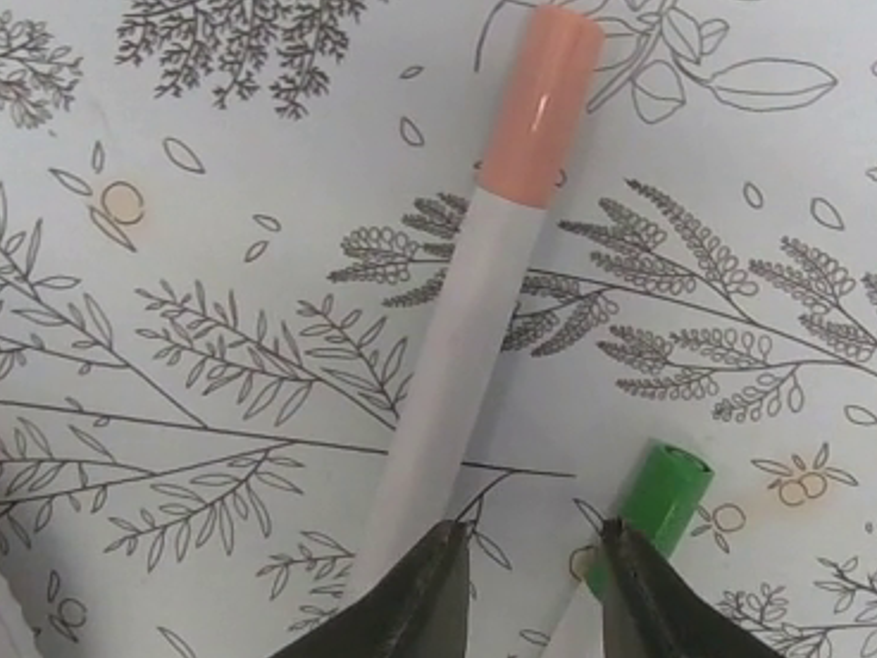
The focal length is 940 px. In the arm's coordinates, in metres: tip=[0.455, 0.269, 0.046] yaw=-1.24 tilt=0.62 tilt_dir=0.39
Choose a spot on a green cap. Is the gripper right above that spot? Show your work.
Green cap: pixel (670, 485)
Spot straight below the gripper: (542, 490)
Gap right in the picture: about 0.024 m
Gap up in the picture: about 0.002 m
Picture right, in the arm's axes = (cos(yaw), sin(yaw)) = (cos(-1.24), sin(-1.24)) = (0.325, -0.946)
Picture up, in the arm's axes = (-sin(yaw), cos(yaw)) = (0.946, 0.325)
Move = gap right * picture right + gap up * picture up = 0.024 * (0.325, -0.946) + 0.002 * (0.946, 0.325) = (0.010, -0.022) m
Goal = tip + move = (0.455, 0.269) + (0.010, -0.022) = (0.465, 0.247) m
Length of the move = sqrt(0.010^2 + (-0.022)^2) = 0.024 m
Lined up (within 0.02 m)? 0.024 >= 0.02, so no
